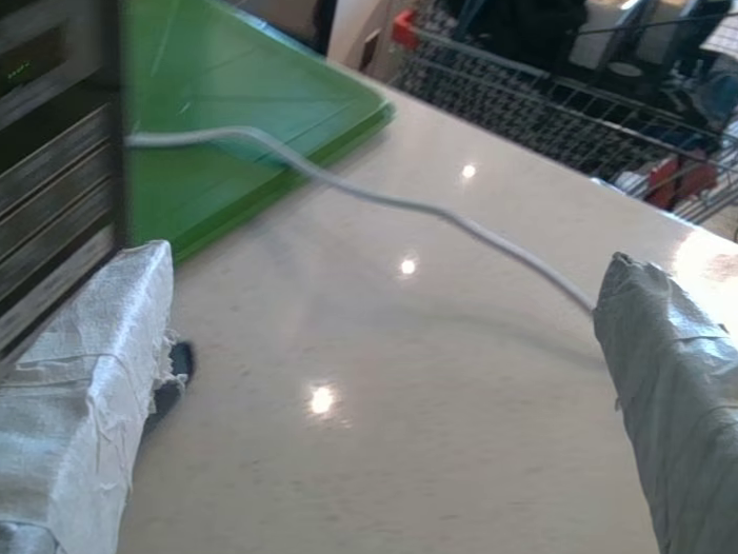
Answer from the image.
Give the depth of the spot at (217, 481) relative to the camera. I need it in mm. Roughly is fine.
364 millimeters
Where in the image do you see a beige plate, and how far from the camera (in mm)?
Not in view
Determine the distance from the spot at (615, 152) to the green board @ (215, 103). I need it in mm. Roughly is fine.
736 millimeters
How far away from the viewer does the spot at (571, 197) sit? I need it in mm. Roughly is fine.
666 millimeters
